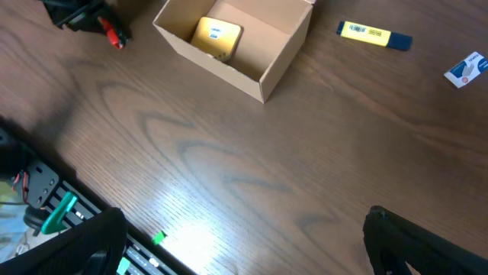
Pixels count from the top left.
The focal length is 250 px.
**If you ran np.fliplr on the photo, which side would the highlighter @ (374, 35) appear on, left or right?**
left

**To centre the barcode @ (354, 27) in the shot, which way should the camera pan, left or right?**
right

